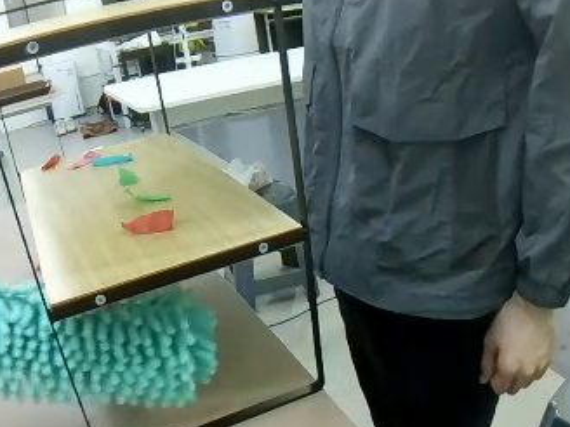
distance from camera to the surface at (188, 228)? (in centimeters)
approx. 50.6 cm
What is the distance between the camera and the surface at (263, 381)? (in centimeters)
approx. 56.7 cm
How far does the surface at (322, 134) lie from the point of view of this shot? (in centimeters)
approx. 73.2 cm
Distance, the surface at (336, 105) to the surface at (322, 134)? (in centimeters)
approx. 4.6 cm
